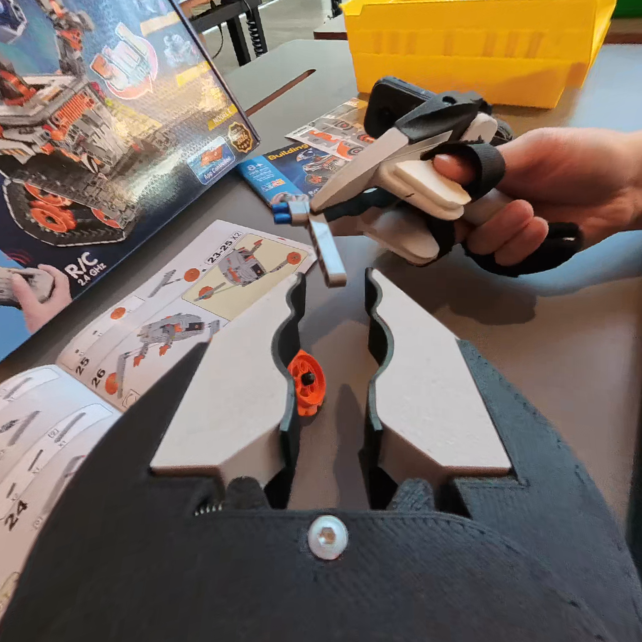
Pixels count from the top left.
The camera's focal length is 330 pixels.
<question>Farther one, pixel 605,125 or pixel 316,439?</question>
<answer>pixel 605,125</answer>
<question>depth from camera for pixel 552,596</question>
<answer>4.5 centimeters</answer>
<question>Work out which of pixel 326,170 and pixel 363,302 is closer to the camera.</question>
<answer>pixel 363,302</answer>
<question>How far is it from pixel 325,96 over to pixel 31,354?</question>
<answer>48.4 centimeters</answer>
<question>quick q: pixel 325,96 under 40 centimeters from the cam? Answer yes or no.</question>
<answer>no</answer>
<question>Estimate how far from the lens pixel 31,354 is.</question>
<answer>27.8 centimeters</answer>
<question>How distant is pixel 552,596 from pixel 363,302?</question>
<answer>21.3 centimeters</answer>
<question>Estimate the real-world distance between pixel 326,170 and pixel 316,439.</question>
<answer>28.9 centimeters</answer>
